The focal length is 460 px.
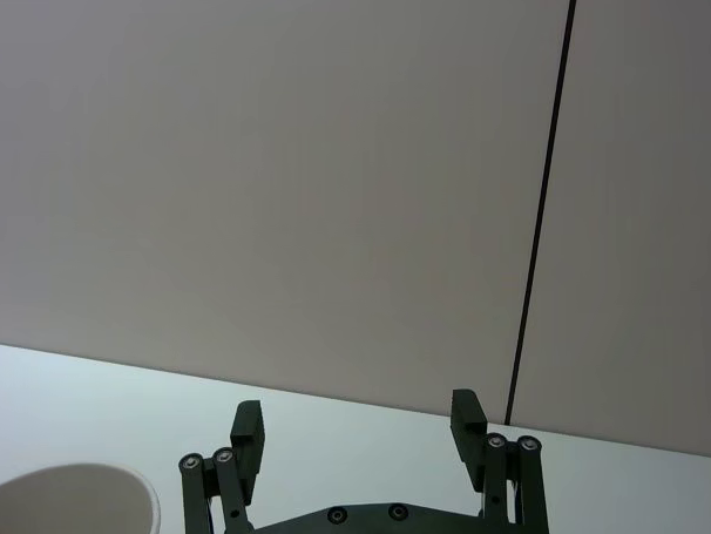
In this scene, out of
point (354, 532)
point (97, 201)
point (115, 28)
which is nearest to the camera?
point (354, 532)

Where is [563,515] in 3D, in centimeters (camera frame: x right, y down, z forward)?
(16.0, 19.1, 35.2)

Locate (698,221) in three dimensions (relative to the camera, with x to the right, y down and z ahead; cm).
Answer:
(24.2, -3.2, 32.8)

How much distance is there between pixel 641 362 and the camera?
37.1cm

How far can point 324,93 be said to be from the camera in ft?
1.190

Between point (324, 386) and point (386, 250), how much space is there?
0.157 meters

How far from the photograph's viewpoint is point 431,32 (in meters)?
0.330

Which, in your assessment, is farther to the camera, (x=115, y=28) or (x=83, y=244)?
(x=83, y=244)

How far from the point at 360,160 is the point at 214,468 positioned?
287 mm

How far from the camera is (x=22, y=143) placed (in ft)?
1.474

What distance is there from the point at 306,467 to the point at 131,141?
33.1 cm

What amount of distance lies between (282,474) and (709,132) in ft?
1.316

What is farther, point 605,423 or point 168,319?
point 168,319

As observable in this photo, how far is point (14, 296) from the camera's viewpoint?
0.519 meters

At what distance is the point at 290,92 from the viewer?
36.9 centimetres

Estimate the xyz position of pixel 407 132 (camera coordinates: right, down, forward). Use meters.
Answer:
(0.040, -0.104, 0.357)

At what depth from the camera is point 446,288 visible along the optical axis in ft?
1.282

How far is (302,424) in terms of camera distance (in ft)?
1.405

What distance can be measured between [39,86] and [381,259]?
358 millimetres

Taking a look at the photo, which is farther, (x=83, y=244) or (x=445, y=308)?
(x=83, y=244)

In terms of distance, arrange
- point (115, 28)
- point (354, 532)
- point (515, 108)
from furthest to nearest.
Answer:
1. point (115, 28)
2. point (515, 108)
3. point (354, 532)

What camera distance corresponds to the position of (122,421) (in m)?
0.427

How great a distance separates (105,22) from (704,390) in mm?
578
